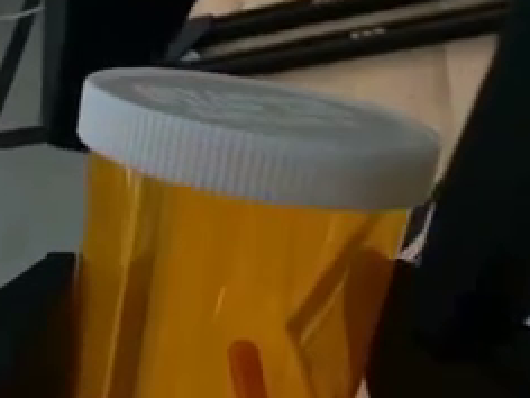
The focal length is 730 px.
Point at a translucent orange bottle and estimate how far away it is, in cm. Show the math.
Location: (236, 327)
Opposite edges: (77, 313), (371, 333)
Apparent size = sqrt((371 - 77)^2 + (333 - 313)^2) = 295 px
Physical size: about 3.6 cm
Distance = focal length * physical size / apparent size = 730 * 3.6 / 295 = 8.9 cm
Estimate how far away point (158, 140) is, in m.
0.077
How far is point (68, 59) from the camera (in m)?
0.120
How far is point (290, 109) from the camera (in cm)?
9.0
